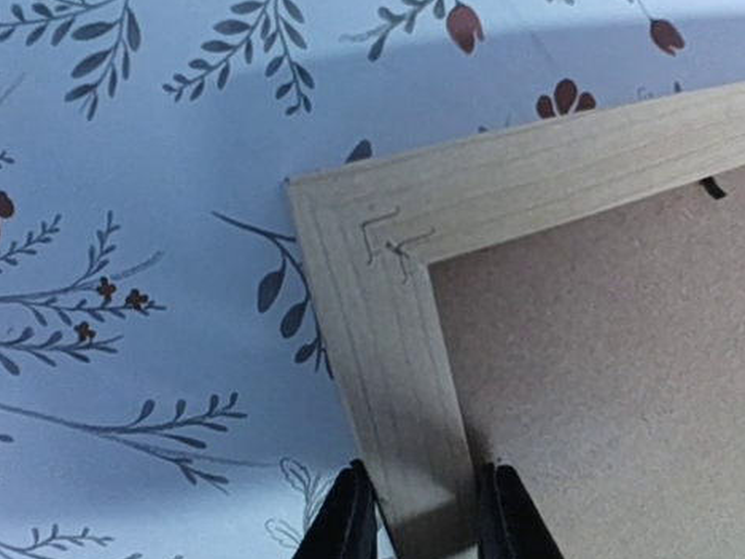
Q1. Tell me how to nudge the arm so it's aiming right at the brown backing board at (704, 375).
a: 6.7 centimetres right, then 0.3 centimetres up
b: 6.7 centimetres left, then 0.3 centimetres up
A1. a: 6.7 centimetres right, then 0.3 centimetres up

Q2. What's the remaining forward stroke to the brown backing board at (704, 375)?
a: 2.6 centimetres
b: 5.4 centimetres
A2. a: 2.6 centimetres

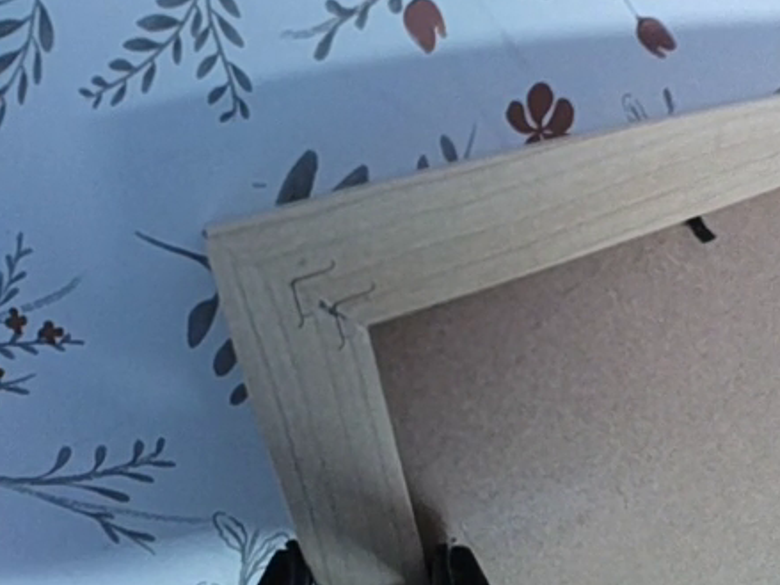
Q3. Tell me how to nudge the arm so it's aiming right at the brown backing board at (677, 436).
a: 6.4 centimetres left, then 0.7 centimetres up
b: 6.4 centimetres right, then 0.7 centimetres up
A3. b: 6.4 centimetres right, then 0.7 centimetres up

Q4. What's the remaining forward stroke to the brown backing board at (677, 436)?
a: 2.5 centimetres
b: 1.3 centimetres
A4. a: 2.5 centimetres

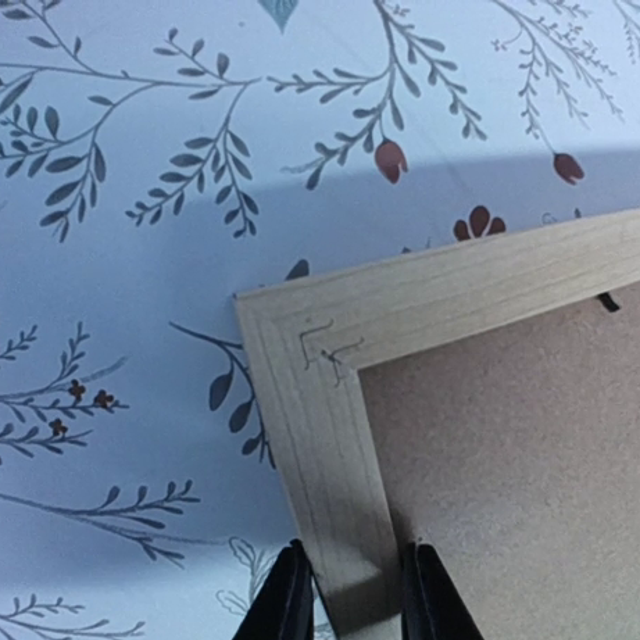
Q5. What's the remaining forward stroke to the brown backing board at (599, 465)?
a: 11.8 centimetres
b: 22.2 centimetres
c: 3.3 centimetres
d: 6.3 centimetres
A5. c: 3.3 centimetres

